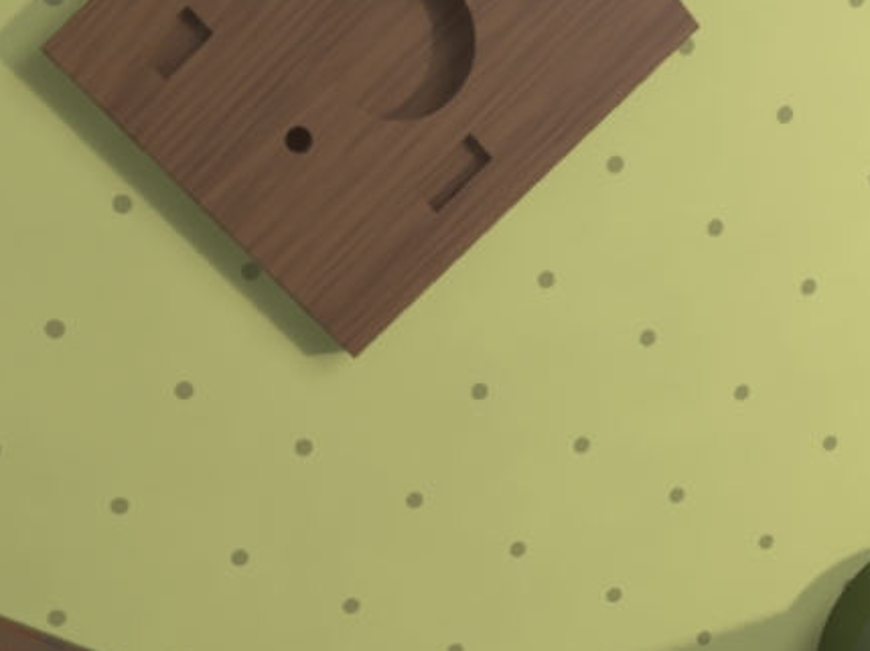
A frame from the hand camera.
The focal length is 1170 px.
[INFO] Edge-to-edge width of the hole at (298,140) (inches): 0.3
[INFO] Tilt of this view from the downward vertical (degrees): 20
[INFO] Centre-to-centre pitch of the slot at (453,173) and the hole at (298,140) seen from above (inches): 1.7
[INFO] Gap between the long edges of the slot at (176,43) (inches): 0.4
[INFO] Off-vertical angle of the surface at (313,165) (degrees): 89
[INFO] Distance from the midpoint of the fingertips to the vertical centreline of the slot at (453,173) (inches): 2.9
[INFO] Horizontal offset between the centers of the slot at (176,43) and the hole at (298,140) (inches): 1.5
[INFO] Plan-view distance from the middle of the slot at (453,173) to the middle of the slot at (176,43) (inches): 3.1
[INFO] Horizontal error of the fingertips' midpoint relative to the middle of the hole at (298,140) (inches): 2.0
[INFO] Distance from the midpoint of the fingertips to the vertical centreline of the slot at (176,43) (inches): 2.7
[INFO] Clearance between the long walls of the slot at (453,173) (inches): 0.4
